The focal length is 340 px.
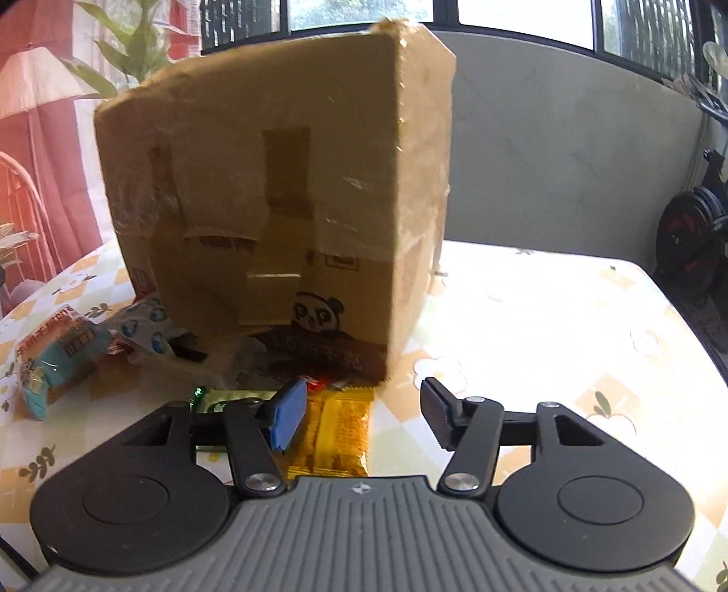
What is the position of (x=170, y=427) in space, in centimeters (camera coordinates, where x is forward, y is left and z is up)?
(7.2, 4.8, -3.2)

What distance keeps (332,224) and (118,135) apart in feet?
0.677

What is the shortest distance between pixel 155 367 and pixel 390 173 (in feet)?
0.753

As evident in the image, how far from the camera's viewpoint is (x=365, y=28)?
1109 millimetres

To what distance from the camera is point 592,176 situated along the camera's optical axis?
1.176 metres

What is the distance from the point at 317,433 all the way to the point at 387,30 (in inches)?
8.17

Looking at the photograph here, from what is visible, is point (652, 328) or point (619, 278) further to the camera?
point (619, 278)

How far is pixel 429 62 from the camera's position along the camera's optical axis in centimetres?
15.9

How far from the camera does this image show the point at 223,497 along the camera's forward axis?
0.163 ft

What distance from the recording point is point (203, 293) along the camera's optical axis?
0.203 metres

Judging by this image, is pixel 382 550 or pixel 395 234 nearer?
pixel 382 550

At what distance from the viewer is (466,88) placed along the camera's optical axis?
3.657 ft

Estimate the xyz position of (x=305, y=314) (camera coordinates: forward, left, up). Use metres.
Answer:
(0.221, 0.037, -0.008)

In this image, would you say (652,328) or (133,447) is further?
(652,328)

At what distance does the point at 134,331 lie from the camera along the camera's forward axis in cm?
20.9

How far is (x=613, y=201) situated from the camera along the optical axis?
1.205m

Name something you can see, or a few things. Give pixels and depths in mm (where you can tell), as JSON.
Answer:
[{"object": "cardboard box", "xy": [273, 191], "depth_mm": 177}, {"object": "teal-and-orange bag", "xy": [55, 360]}, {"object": "green-ended wrapper", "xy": [214, 399], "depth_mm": 198}, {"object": "gold foil packet", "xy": [339, 428], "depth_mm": 178}, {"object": "flower-patterned table", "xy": [523, 319], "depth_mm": 287}]

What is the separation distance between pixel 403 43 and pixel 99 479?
0.605 feet
